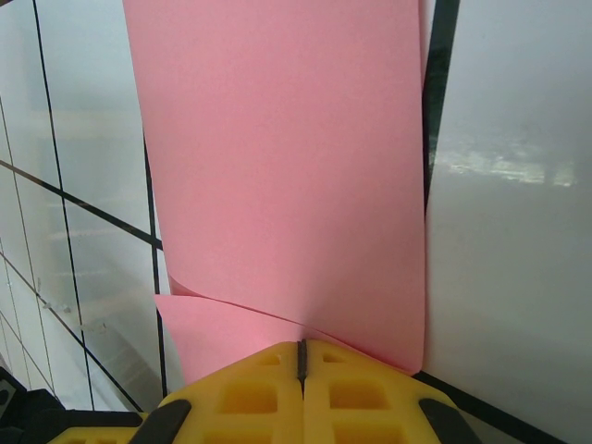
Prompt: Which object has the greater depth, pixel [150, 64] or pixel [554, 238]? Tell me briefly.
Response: That's pixel [150, 64].

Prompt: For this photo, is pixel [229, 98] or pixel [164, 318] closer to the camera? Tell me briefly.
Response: The closer one is pixel [229, 98].

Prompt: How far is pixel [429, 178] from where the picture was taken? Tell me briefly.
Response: Depth: 0.065 meters.

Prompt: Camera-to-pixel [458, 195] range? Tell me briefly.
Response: About 0.062 meters from the camera.

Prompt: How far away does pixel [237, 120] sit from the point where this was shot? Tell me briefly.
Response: It's roughly 0.095 meters from the lens.

